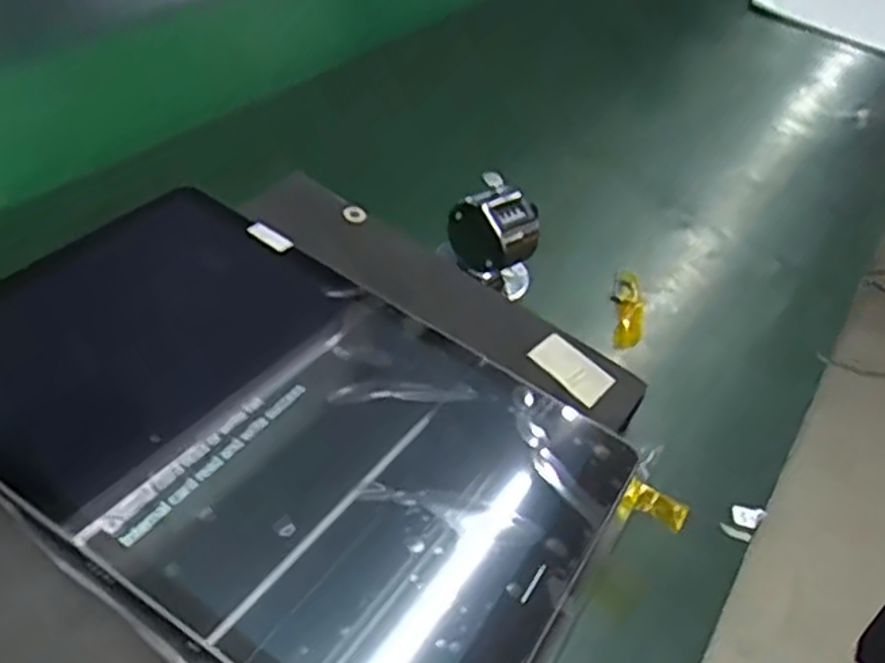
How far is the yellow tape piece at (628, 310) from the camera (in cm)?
45.7
